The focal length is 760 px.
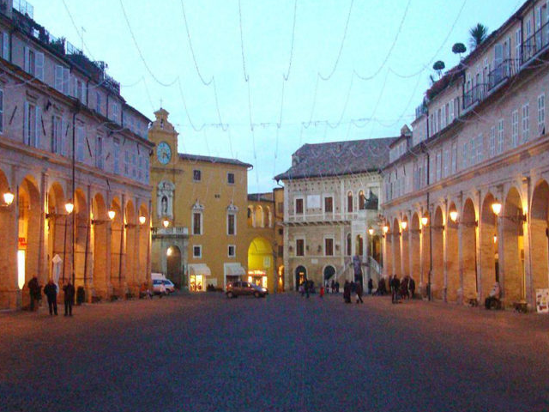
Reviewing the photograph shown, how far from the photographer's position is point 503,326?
2473cm

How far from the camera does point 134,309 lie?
3845 cm

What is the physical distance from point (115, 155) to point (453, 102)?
23020 mm

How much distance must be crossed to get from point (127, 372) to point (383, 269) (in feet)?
191

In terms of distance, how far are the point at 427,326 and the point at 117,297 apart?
99.6ft

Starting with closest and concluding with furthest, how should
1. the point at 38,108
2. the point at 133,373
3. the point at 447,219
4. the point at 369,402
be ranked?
the point at 369,402 → the point at 133,373 → the point at 38,108 → the point at 447,219

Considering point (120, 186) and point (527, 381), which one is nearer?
point (527, 381)

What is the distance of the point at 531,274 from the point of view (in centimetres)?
3197

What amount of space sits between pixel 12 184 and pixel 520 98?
77.0 feet

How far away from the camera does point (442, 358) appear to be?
53.4 ft

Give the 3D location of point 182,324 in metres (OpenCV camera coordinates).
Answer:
(-3.40, 4.35, 28.04)

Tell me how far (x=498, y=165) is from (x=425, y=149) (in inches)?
689

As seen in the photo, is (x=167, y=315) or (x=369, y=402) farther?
(x=167, y=315)

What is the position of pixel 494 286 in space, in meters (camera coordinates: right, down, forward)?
(10.62, 3.87, 36.55)

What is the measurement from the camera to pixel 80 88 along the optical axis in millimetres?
46076

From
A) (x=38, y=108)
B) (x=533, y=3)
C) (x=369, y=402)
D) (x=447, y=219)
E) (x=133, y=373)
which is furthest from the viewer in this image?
(x=447, y=219)

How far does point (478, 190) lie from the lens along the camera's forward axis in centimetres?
3976

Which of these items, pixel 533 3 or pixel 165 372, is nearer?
pixel 165 372

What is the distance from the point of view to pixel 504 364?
14.9 meters

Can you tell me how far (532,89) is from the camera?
3204 centimetres

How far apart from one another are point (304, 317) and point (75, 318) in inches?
382

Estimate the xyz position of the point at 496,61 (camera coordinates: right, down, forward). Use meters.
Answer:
(10.95, -7.14, 37.31)

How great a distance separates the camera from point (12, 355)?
1658 cm
